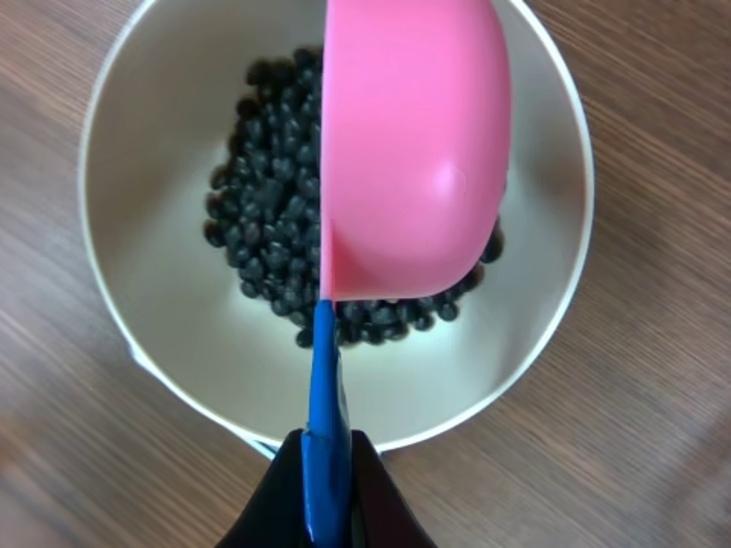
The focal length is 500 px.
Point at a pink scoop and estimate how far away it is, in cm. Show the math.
Location: (418, 78)
Edge pixels: (322, 149), (509, 149)
Apparent size = 509 − 322 = 187 px
True size ≈ 4.0 cm
Depth = focal length × true size ÷ apparent size = 500 × 4.0 ÷ 187 = 10.7 cm
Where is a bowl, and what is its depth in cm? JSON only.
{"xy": [210, 341], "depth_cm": 20.5}
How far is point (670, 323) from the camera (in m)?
0.23
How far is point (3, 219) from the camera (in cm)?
31.9
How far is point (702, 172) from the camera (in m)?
0.21
